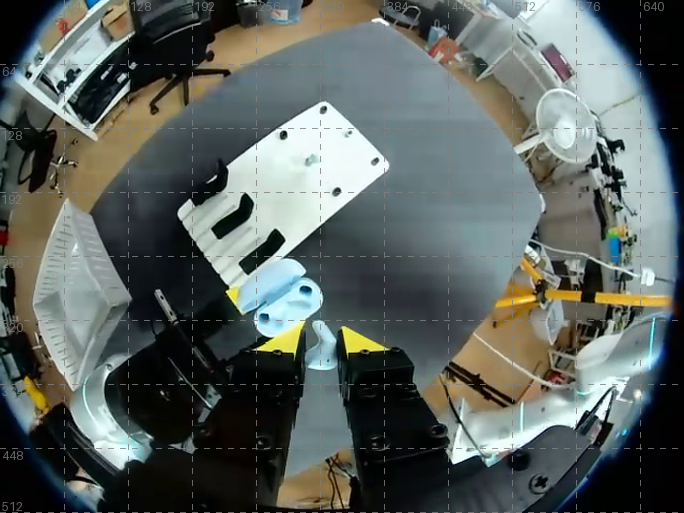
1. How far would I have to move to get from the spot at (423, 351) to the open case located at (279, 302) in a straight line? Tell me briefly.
~11.7 inches
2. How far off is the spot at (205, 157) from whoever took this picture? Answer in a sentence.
It's about 11.7 inches away.
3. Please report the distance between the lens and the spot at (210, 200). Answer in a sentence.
That's 11.4 inches.
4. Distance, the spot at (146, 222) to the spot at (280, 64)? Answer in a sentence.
My estimate is 14.8 inches.
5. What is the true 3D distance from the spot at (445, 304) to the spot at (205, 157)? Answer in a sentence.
The distance is about 17.9 inches.
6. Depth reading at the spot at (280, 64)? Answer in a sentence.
It's about 12.7 inches away.
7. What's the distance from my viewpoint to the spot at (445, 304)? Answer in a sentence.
The depth is 13.1 inches.
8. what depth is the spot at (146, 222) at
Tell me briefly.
Estimated at 11.0 inches.
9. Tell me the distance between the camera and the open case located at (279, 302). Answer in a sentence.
It's roughly 5.5 inches from the lens.
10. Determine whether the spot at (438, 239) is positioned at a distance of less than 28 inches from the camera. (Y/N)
Y
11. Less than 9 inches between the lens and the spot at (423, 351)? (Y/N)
N
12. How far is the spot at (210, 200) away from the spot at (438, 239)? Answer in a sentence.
I get 14.0 inches.
